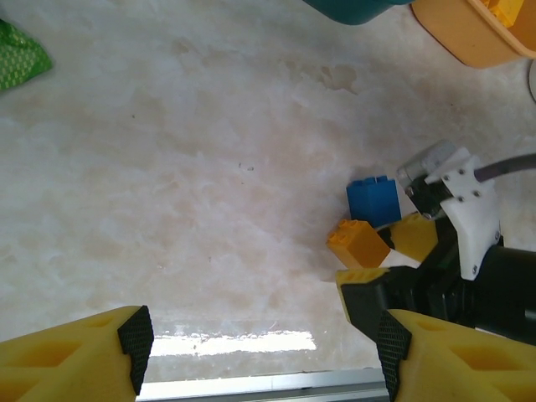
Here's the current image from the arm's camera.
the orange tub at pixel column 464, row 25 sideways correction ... Right: 7.6 in
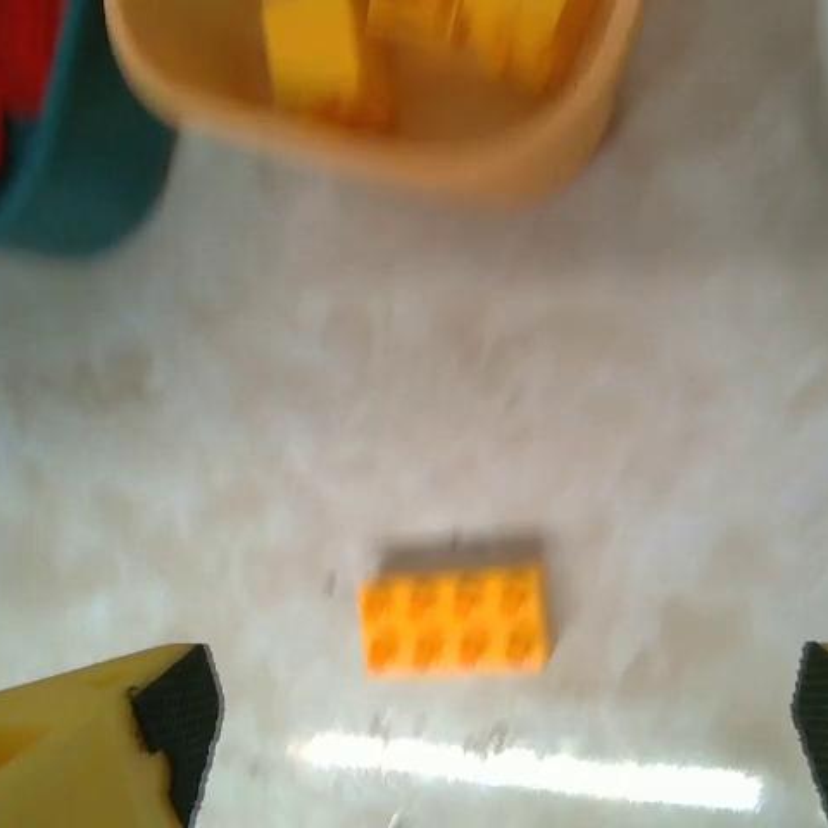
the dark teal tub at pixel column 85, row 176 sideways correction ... Left: 5.6 in
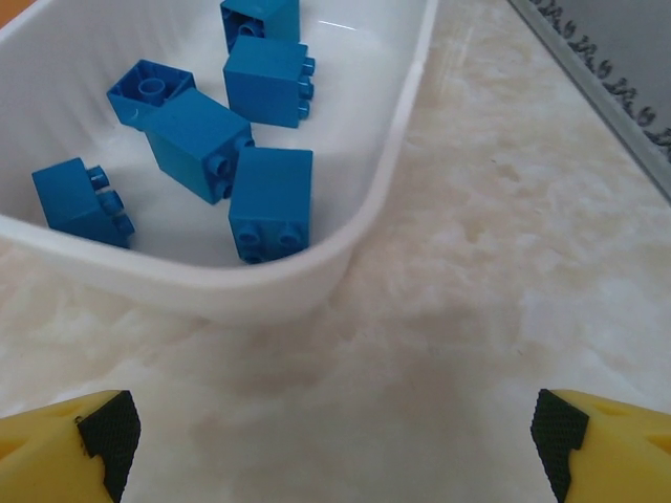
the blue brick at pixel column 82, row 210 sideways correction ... Left: 3.9 in
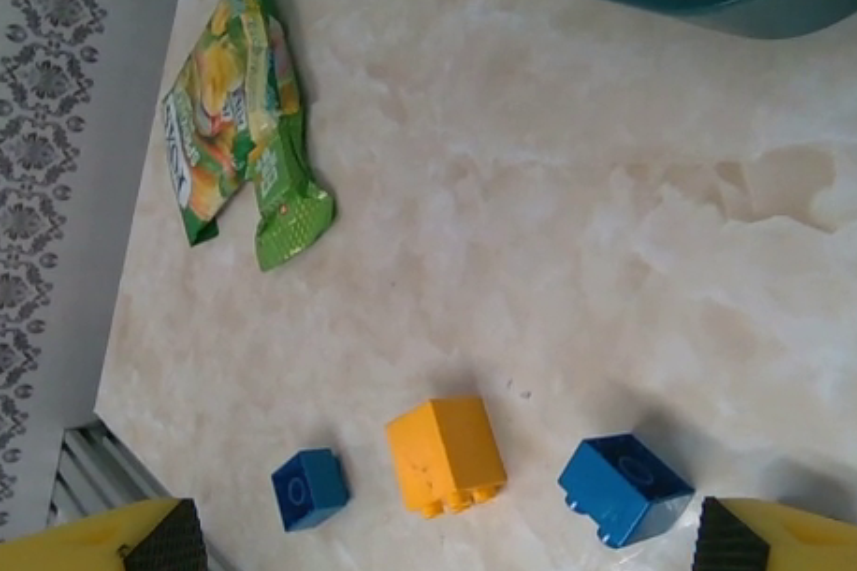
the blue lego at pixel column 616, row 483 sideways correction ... Right: 2.2 in
